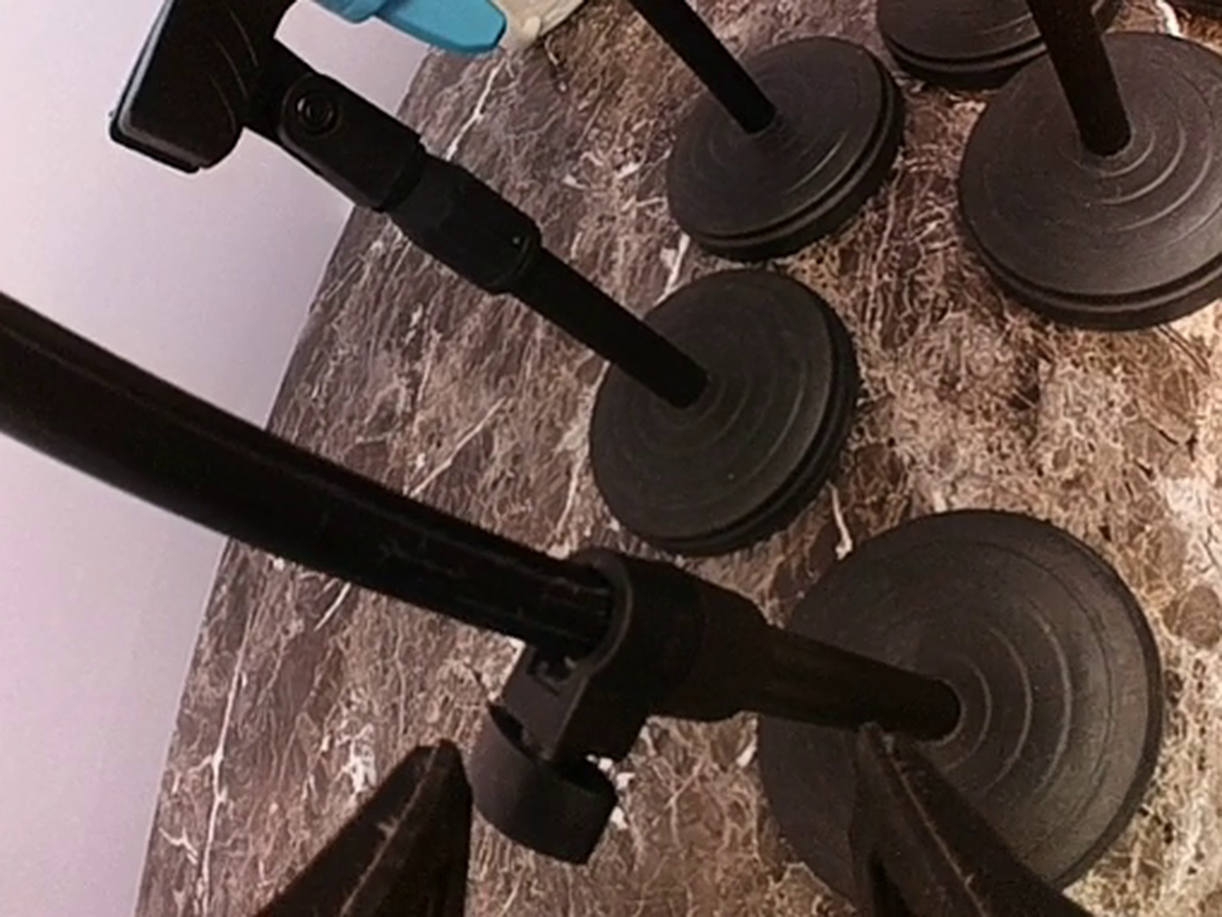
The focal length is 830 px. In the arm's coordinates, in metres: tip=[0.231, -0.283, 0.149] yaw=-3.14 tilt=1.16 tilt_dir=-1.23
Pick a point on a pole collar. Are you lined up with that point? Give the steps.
Pole collar: pixel (584, 702)
Spot straight below the gripper: (961, 795)
Error right in the picture ≈ -0.008 m
Error up in the picture ≈ 0.011 m
Picture right, in the arm's axes = (cos(yaw), sin(yaw)) = (cos(-3.14), sin(-3.14)) = (-1.000, -0.002)
Picture up, in the arm's axes = (-sin(yaw), cos(yaw)) = (0.002, -1.000)
Move = error right · picture right + error up · picture up = -0.008 · (-1.000, -0.002) + 0.011 · (0.002, -1.000) = (0.008, -0.011) m
Goal = tip + move = (0.231, -0.283) + (0.008, -0.011) = (0.239, -0.294) m
Length of the move = √(0.008² + (-0.011)²) = 0.014 m
Lined up (within 0.02 m)? 0.014 < 0.02, so yes
